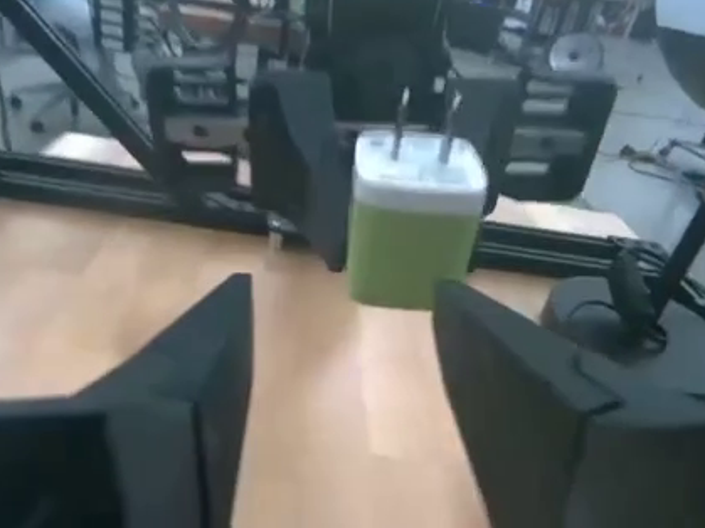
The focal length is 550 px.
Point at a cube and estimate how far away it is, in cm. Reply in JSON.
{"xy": [419, 236], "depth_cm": 13.9}
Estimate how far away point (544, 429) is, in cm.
6.8
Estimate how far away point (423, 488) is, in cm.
32.3
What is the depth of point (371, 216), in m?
0.138
